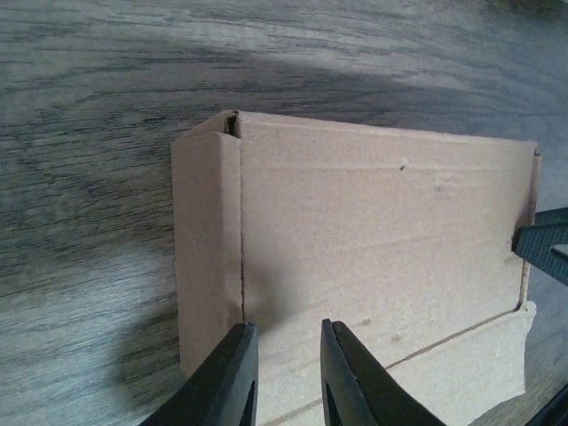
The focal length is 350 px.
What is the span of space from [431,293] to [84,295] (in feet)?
0.43

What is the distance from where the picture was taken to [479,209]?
15.7 cm

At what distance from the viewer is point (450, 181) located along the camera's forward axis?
143mm

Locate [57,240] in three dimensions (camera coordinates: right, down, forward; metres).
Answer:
(-0.076, 0.008, 0.114)

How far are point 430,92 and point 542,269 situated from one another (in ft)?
0.38

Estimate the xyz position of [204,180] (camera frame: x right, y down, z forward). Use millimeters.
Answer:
(-24, -10, 99)

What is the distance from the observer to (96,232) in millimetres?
120

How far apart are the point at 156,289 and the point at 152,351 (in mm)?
24

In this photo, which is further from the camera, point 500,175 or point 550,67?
point 550,67

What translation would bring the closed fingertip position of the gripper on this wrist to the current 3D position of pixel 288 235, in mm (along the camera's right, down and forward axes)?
(0, -29, 6)

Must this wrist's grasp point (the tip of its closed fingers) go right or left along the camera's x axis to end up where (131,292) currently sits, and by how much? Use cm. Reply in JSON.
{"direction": "left", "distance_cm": 5.8}

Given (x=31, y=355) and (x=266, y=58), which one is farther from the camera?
(x=266, y=58)

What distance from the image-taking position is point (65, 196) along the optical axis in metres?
0.11

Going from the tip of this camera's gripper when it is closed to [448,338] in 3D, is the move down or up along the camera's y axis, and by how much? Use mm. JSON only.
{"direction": "down", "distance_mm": 20}

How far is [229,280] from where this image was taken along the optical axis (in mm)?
93

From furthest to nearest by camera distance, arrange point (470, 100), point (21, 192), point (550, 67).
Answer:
point (550, 67) > point (470, 100) > point (21, 192)

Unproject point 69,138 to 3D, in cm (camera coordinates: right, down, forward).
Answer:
(-7.1, -2.5, 11.2)

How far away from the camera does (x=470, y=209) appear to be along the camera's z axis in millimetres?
153

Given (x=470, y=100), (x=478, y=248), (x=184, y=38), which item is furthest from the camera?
(x=470, y=100)

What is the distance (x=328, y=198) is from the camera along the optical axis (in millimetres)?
108

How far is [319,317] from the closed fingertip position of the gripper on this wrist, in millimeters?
19

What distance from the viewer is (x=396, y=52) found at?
0.619ft

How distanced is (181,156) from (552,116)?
331 millimetres

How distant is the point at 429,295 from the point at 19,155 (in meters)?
0.15

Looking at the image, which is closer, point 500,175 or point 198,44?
point 198,44

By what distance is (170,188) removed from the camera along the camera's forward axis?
132 millimetres
